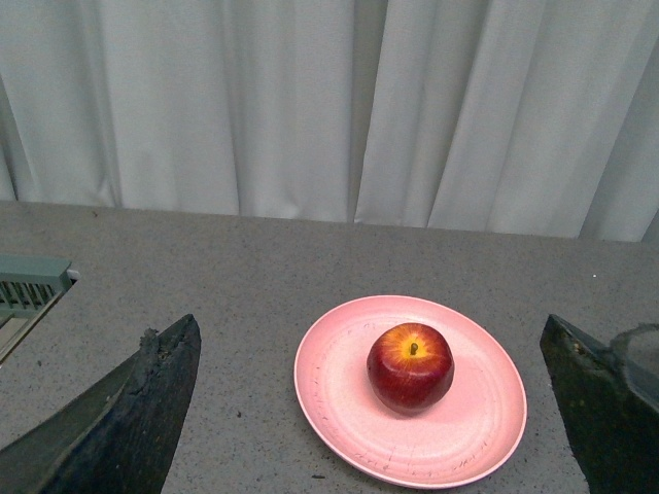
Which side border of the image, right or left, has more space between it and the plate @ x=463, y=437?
Left

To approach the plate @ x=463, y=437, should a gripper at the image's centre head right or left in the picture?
Right

